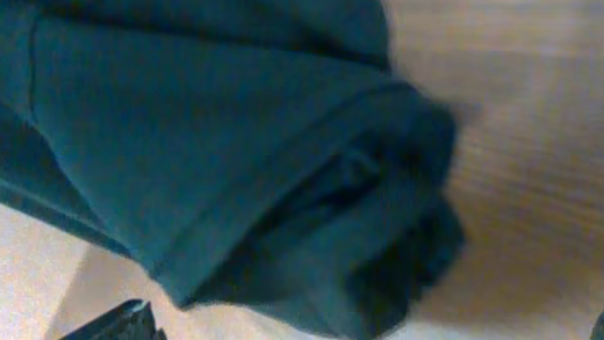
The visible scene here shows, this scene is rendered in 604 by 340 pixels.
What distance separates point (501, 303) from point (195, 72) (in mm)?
219

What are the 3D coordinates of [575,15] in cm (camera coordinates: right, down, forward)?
(18.0, -10.2, 32.3)

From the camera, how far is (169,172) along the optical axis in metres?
0.186

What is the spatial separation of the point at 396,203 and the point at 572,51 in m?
0.200

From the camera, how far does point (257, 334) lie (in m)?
0.474

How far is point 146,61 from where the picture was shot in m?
0.190

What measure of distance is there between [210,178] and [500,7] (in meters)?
0.294

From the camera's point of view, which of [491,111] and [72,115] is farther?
[491,111]

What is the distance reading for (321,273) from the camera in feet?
0.658

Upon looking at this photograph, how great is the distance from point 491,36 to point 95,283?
0.675 metres

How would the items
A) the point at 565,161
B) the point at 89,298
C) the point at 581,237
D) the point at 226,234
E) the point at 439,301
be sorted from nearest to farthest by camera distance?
the point at 226,234 < the point at 581,237 < the point at 565,161 < the point at 439,301 < the point at 89,298

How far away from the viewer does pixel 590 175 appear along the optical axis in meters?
0.281

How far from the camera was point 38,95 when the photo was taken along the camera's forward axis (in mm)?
192

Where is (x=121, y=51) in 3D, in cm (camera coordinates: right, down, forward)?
(-6.1, -4.1, 18.9)

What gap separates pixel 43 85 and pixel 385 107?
0.118 m

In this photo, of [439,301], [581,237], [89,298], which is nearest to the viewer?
[581,237]

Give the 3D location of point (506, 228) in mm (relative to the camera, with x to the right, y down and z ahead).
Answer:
(125, 36, 313)

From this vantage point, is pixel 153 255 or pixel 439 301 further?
pixel 439 301

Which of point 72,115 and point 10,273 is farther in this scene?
point 10,273

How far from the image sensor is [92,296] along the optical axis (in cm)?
81.4

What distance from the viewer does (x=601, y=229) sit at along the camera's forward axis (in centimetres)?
26.7

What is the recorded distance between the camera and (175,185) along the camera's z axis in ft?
0.609

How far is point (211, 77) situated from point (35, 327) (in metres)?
0.846
